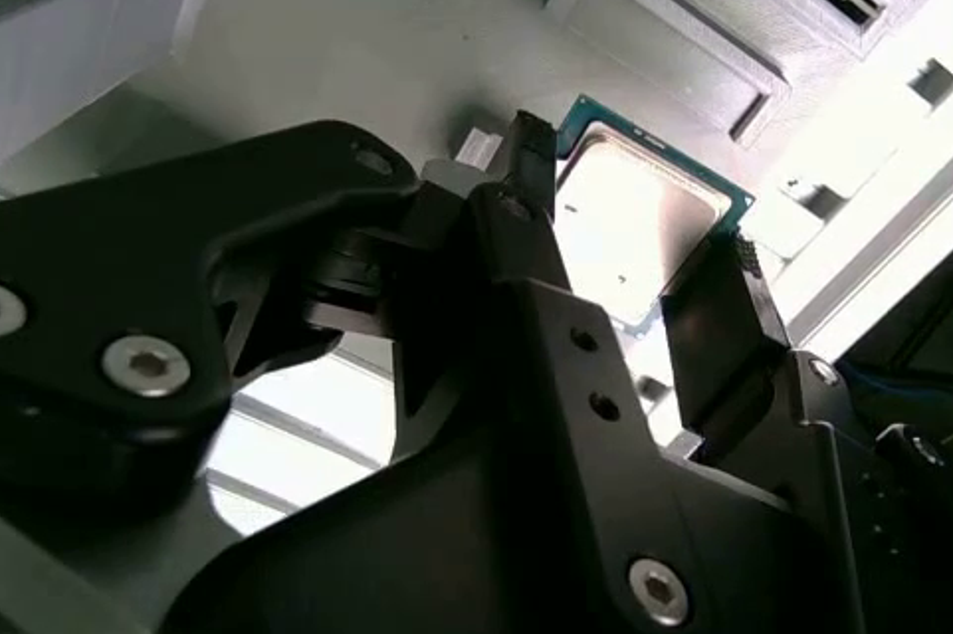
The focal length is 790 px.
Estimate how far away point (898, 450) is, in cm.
11.8
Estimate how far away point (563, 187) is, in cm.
14.5
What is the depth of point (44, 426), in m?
0.061
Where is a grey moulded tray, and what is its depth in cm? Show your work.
Pixel: (603, 0)
Opposite edges: (645, 78), (693, 6)
Apparent span = sqrt((693 - 645)^2 + (78 - 6)^2) = 87 px
Actual span: about 1.9 cm
Depth = focal length * actual span / apparent span = 790 * 1.9 / 87 = 17.3 cm
